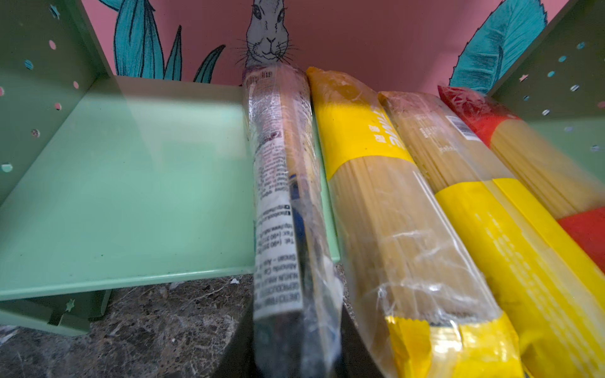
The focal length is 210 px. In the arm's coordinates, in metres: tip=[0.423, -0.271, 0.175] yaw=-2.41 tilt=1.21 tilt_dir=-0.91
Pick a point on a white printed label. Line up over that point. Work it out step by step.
White printed label: at (467, 133)
Going straight down, the gripper lands at: (284, 321)
Gap right in the image ≈ 0.171 m
Gap up in the image ≈ 0.147 m
Image right, in the arm's axes = (cos(yaw), sin(yaw)) = (cos(-2.41), sin(-2.41)) = (-0.744, -0.668)
Image up, in the arm's axes = (-sin(yaw), cos(yaw)) = (0.668, -0.744)
Move = gap right * image right + gap up * image up = 0.171 * (-0.744, -0.668) + 0.147 * (0.668, -0.744) = (-0.029, -0.224) m
Target = tip + move = (0.423, -0.271) + (-0.029, -0.224) = (0.394, -0.495) m
Distance to move = sqrt((-0.029)^2 + (-0.224)^2) = 0.226 m
Lined up before the move (within 0.02 m)? 0.226 >= 0.02, so no
